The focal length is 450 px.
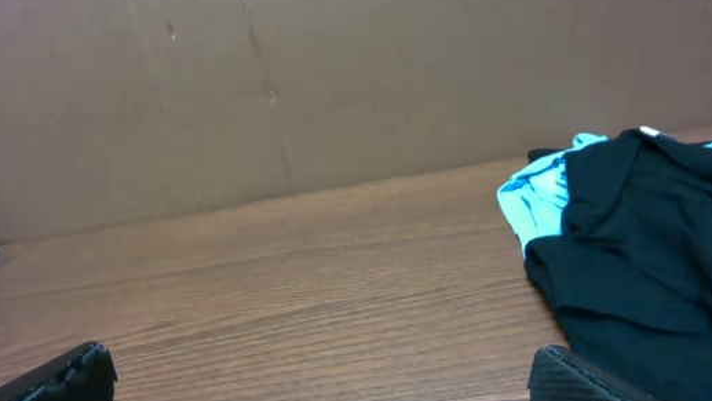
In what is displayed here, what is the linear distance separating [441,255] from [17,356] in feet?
1.42

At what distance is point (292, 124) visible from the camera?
614 millimetres

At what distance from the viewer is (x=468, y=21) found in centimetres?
56.4

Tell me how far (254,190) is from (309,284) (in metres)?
0.26

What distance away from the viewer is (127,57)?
563 millimetres

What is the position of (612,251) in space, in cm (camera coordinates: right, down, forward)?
(19.9, 4.0, 36.3)

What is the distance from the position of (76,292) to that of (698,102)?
0.82 m

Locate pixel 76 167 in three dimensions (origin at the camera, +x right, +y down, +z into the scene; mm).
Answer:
(-413, -49, 626)

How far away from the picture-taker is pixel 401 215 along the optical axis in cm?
53.9

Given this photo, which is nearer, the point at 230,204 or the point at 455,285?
the point at 455,285

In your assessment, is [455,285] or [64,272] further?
[64,272]

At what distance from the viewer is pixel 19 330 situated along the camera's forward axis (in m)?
0.45

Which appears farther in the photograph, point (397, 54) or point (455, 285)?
point (397, 54)

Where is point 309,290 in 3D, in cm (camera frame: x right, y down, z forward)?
(-4.6, 8.8, 43.4)

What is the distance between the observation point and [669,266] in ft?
1.09

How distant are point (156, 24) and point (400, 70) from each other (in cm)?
31.7

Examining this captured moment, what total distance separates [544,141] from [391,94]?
223 mm

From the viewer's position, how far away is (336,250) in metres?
0.49

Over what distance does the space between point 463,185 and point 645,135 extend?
0.653 ft

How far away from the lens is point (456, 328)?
35.7 cm

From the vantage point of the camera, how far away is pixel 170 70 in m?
0.57

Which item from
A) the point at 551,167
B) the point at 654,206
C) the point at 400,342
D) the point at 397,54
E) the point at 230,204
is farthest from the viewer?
the point at 230,204

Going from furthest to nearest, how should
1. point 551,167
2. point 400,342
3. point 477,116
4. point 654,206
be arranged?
point 477,116, point 551,167, point 654,206, point 400,342
